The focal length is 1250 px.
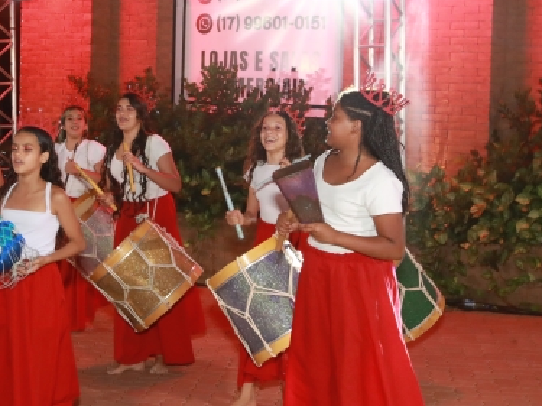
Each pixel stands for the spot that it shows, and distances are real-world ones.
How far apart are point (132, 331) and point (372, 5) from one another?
5.83 metres

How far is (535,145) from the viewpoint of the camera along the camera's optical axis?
11.6 metres

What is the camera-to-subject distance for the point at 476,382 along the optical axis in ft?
28.7

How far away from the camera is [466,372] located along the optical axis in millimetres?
9071

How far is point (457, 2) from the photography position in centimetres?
1319

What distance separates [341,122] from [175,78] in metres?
10.0

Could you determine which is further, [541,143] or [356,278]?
[541,143]

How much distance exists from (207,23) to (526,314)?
5.77 m

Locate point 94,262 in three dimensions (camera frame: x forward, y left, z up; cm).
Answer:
(814, 115, -39)

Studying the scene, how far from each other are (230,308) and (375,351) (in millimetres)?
1240

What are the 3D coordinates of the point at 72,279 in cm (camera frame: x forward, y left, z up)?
(973, 155, -60)

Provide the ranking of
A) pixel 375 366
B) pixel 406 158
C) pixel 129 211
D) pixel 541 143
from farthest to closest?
1. pixel 406 158
2. pixel 541 143
3. pixel 129 211
4. pixel 375 366

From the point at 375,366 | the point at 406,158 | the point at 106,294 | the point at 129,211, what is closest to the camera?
the point at 375,366

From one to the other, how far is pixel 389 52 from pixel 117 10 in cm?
455

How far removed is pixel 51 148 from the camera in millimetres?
6418

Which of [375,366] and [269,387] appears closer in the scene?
[375,366]

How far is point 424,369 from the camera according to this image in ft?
29.9

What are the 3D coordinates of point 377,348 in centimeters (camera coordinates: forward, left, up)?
(570, -47, -65)

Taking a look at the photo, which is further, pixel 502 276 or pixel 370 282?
pixel 502 276

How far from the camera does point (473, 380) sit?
8.79 meters

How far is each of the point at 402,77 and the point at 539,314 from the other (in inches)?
111

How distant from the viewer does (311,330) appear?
5840 mm

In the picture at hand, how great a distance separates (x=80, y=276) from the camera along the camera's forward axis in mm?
9879
